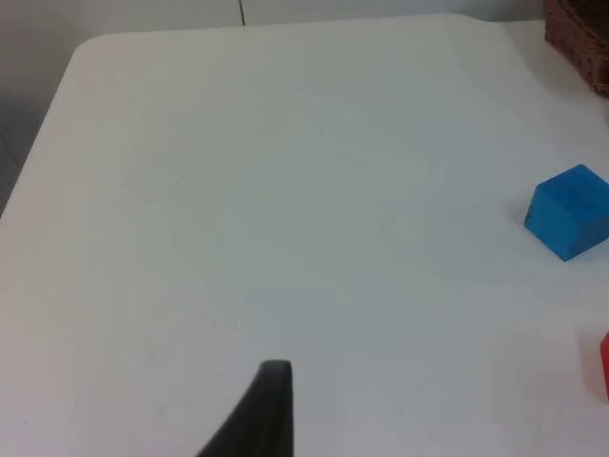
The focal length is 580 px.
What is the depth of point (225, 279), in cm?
49.9
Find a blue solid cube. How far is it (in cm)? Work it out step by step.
Pixel: (567, 216)
Endpoints: (552, 178), (589, 247)
Apparent span = √((589 − 552)² + (247 − 178)²) = 78 px
True span ≈ 6.5 cm
Depth = focal length × true span ÷ apparent span = 580 × 6.5 ÷ 78 = 48.3 cm
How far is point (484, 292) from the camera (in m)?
0.475
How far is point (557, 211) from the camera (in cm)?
47.1
